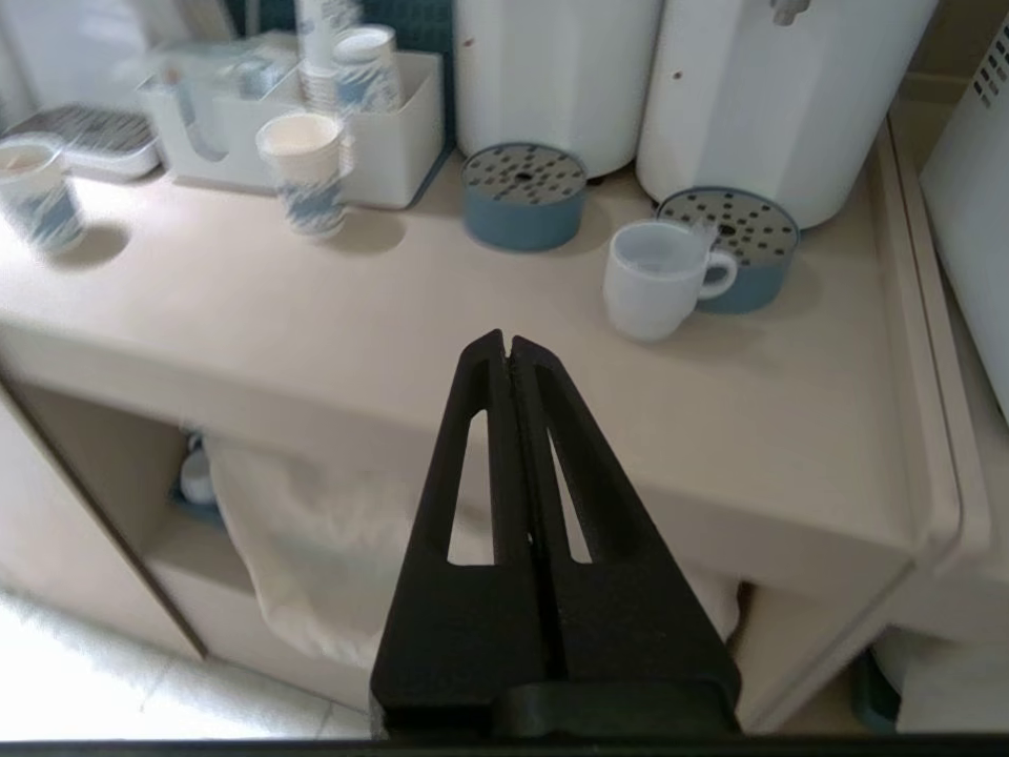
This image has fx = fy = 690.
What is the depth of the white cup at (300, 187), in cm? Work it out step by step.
Physical span ≈ 10.8 cm
Edge pixels: (298, 112), (302, 234)
Span in the image = √((302 - 298)² + (234 - 112)²) = 122 px
Distance from the camera = focal length · physical span / span in the image = 690 · 10.8 / 122 = 61.1 cm
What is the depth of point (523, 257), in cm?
64.0
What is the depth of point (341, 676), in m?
1.07
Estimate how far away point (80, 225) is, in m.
0.67
